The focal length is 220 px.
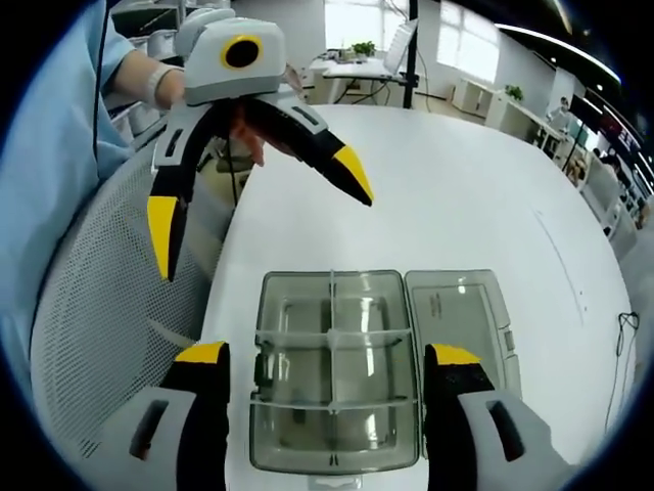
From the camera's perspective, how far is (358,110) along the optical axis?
0.534m

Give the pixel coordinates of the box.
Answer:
[297, 439]

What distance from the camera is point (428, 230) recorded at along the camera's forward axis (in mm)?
260

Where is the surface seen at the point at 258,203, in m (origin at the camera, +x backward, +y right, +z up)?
(-0.299, -0.102, 0.069)

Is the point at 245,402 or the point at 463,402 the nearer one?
the point at 463,402

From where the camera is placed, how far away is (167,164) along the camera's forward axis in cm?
9.7

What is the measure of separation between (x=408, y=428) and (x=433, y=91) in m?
5.107

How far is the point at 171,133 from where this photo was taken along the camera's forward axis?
0.098 metres

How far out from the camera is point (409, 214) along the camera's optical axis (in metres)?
0.277

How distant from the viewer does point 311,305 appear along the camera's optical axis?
20.6 cm

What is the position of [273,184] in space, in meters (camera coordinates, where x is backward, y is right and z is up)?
(-0.323, -0.086, 0.104)

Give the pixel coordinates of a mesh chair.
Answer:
(113, 308)

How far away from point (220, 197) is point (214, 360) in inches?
9.41

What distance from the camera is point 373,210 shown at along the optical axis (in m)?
0.282

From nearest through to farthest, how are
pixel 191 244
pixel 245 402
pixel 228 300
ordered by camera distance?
pixel 245 402
pixel 228 300
pixel 191 244

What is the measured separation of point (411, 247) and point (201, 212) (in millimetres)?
269

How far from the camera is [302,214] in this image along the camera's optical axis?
0.921 feet

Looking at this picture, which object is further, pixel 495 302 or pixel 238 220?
pixel 238 220

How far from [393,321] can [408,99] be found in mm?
904
